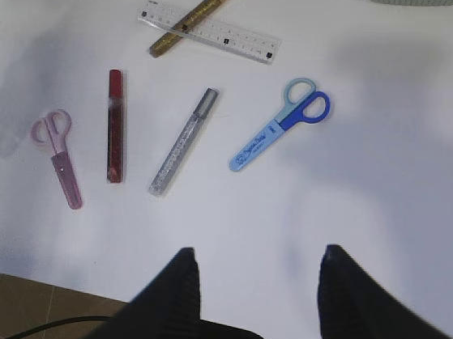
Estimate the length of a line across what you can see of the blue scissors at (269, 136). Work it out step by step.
Physical size ≈ 11.5 cm
Endpoints: (235, 171), (315, 91)
Size in the image = √((315 − 235)² + (171 − 91)²) = 113 px
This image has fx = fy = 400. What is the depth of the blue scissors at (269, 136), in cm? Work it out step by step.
Depth = focal length × physical size ÷ size in the image = 400 × 11.5 ÷ 113 = 40.7 cm
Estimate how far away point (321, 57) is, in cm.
41.2
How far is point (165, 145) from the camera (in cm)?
44.1
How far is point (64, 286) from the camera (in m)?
0.45
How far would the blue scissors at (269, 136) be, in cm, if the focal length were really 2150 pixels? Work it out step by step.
Depth = focal length × physical size ÷ size in the image = 2150 × 11.5 ÷ 113 = 218.8 cm
